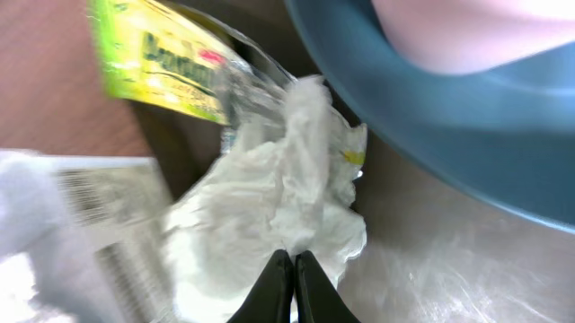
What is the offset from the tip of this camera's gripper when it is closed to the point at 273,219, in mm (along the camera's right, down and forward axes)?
(-5, -11, 19)

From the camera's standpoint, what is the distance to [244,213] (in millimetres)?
117

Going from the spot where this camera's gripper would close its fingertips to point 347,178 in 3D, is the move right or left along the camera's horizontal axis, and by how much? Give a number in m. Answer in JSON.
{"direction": "right", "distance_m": 0.025}

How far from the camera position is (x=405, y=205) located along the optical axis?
0.128m

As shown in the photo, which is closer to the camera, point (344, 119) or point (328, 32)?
point (328, 32)

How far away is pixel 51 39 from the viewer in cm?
19.7

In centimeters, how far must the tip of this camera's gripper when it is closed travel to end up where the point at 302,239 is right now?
1.6

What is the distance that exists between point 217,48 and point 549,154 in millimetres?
129

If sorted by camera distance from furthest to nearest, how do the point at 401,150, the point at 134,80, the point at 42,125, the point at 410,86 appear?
the point at 42,125 → the point at 134,80 → the point at 410,86 → the point at 401,150

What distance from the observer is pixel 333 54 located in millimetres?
93

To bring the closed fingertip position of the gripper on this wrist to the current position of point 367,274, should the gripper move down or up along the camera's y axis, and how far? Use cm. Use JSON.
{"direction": "down", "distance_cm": 1.8}

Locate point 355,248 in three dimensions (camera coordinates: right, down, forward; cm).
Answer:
(2.8, 3.6, 12.3)

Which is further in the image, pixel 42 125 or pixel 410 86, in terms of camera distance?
pixel 42 125

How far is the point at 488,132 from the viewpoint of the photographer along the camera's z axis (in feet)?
0.358

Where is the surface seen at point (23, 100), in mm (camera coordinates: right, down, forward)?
(-192, -45, 208)

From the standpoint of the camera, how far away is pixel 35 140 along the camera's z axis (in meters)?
0.206

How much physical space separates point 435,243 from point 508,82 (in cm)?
7.1

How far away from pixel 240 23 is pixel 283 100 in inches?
2.25

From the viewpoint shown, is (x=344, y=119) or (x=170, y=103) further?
(x=170, y=103)

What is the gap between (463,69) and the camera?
107 millimetres

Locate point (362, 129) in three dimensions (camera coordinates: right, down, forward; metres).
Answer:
(0.031, -0.014, 0.123)

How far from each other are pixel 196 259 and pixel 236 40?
3.48 inches

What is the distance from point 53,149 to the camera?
0.657 ft

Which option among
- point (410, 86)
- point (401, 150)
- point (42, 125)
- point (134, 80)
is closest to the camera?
point (401, 150)

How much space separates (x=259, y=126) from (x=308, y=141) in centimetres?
2.8

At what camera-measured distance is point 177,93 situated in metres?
0.142

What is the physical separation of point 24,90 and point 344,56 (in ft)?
0.777
